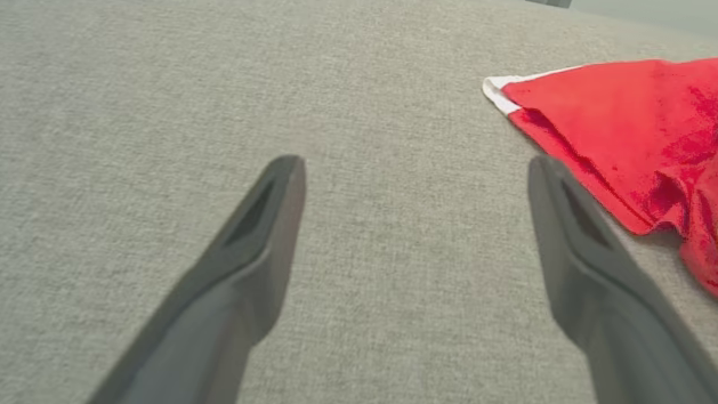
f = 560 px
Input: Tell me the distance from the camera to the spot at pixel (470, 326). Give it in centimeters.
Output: 20.0
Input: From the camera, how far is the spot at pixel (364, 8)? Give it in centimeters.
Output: 36.8
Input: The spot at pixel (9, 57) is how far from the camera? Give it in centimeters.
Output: 28.6
